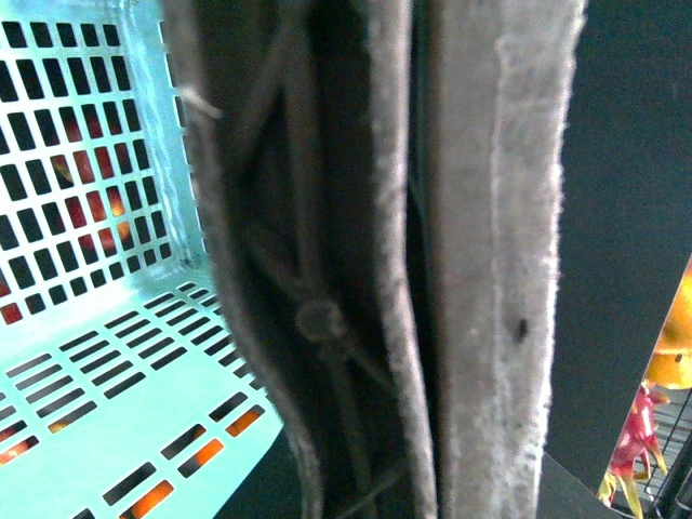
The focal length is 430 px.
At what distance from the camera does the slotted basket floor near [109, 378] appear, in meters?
around 0.258 meters
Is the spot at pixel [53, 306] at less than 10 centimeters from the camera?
no
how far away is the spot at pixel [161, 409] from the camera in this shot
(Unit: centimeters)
around 23.8 centimeters
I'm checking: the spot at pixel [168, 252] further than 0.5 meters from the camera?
no
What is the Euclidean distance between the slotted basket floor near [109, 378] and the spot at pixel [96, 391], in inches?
around 0.4 inches
